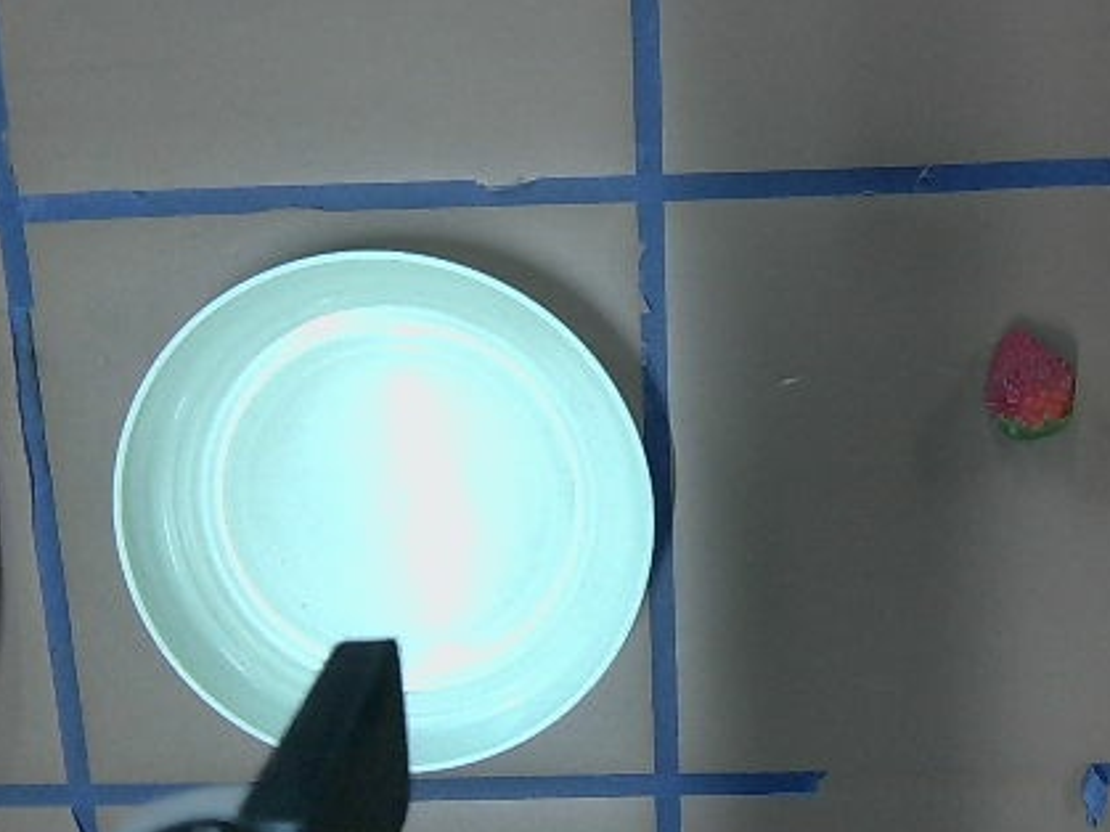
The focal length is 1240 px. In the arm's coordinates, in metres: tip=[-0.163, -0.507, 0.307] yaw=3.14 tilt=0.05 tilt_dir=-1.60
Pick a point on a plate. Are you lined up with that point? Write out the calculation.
Plate: at (377, 443)
Where the gripper would land: (733, 347)
Error right in the picture: about -0.133 m
Error up in the picture: about -0.033 m
Picture right, in the arm's axes = (cos(yaw), sin(yaw)) = (cos(3.14), sin(3.14)) = (-1.000, 0.002)
Picture up, in the arm's axes = (-sin(yaw), cos(yaw)) = (-0.002, -1.000)
Move = error right * picture right + error up * picture up = -0.133 * (-1.000, 0.002) + (-0.033) * (-0.002, -1.000) = (0.133, 0.033) m
New position = tip + move = (-0.163, -0.507) + (0.133, 0.033) = (-0.030, -0.474) m
Distance to move = sqrt(0.133^2 + 0.033^2) = 0.137 m
Lined up (within 0.02 m)? 0.137 >= 0.02, so no
